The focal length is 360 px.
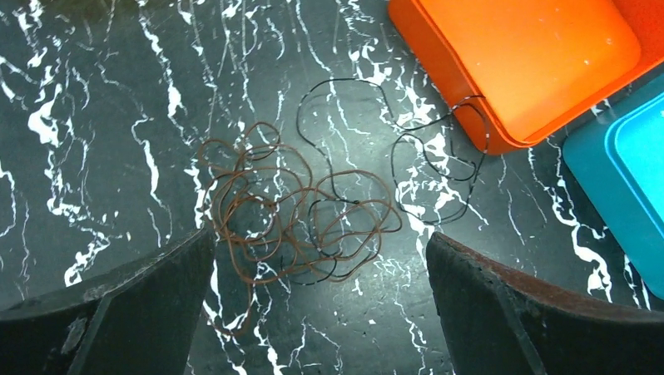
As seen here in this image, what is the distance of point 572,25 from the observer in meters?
0.342

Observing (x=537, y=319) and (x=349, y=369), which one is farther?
(x=349, y=369)

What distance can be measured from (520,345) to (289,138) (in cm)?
28.0

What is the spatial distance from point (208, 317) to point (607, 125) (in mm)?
378

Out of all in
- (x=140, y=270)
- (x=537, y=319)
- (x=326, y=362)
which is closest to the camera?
(x=537, y=319)

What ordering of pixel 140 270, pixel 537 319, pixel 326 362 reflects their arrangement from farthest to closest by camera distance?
1. pixel 326 362
2. pixel 140 270
3. pixel 537 319

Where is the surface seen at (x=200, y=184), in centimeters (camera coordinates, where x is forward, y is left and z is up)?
(33.1, 12.3, 0.3)

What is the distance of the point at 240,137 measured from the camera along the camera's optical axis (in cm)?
33.4

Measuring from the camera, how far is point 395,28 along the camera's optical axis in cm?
34.1

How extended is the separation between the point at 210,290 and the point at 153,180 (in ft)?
0.379

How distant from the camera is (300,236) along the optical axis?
0.332 meters

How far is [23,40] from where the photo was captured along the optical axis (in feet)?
1.090

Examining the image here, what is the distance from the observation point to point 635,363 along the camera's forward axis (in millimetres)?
53

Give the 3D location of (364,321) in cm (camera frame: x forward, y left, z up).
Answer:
(33.1, -3.0, -12.4)

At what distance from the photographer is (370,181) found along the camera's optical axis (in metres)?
0.336

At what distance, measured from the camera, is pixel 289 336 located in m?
0.328

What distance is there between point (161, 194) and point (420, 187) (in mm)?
242

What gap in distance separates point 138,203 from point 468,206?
0.307 metres

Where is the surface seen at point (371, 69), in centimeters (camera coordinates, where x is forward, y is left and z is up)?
(33.9, -3.7, 11.0)

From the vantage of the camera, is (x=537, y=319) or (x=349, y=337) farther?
(x=349, y=337)

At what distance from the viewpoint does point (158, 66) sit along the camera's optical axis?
1.098 ft

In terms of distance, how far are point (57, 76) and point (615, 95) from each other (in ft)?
1.731
